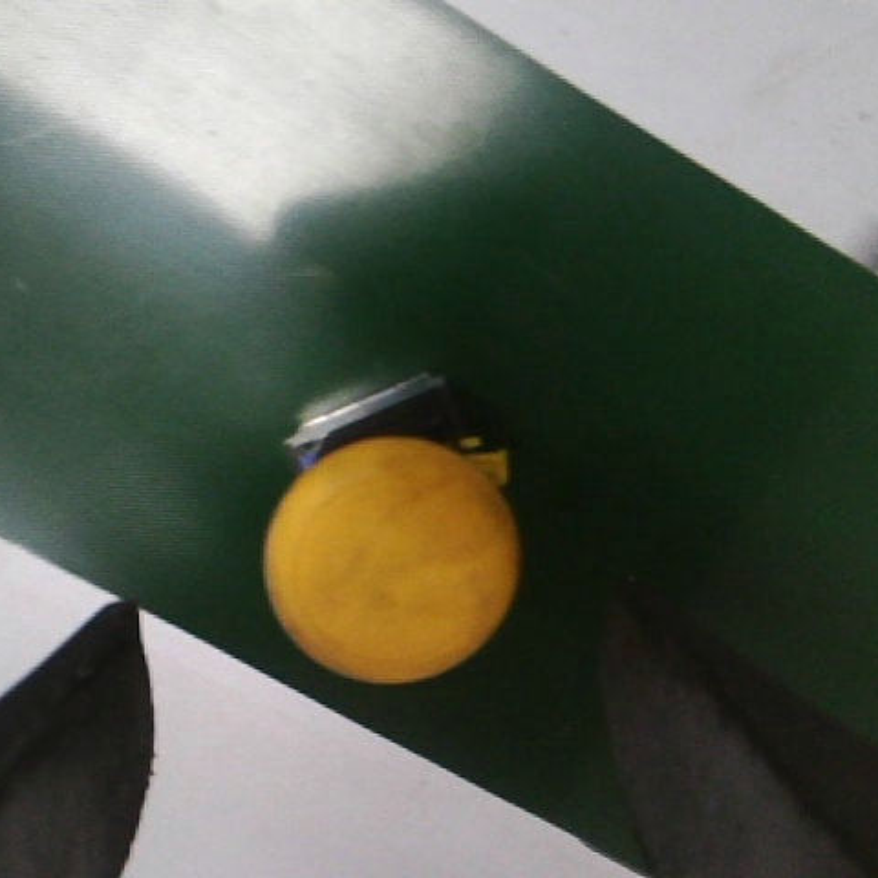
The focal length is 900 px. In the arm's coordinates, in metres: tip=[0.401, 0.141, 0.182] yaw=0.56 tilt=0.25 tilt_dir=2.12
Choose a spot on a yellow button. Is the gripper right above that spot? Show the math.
Yellow button: pixel (392, 556)
Going straight down, the gripper lands at: (387, 585)
Error right in the picture ≈ 0.000 m
Error up in the picture ≈ 0.004 m
Picture right, in the arm's axes = (cos(yaw), sin(yaw)) = (cos(0.56), sin(0.56)) = (0.847, 0.531)
Picture up, in the arm's axes = (-sin(yaw), cos(yaw)) = (-0.531, 0.847)
Move = error right * picture right + error up * picture up = 0.000 * (0.847, 0.531) + 0.004 * (-0.531, 0.847) = (-0.002, 0.003) m
Target = tip + move = (0.401, 0.141) + (-0.002, 0.003) = (0.399, 0.144) m
Length of the move = sqrt((-0.002)^2 + 0.003^2) = 0.004 m
Lined up (within 0.02 m)? 0.004 < 0.02, so yes
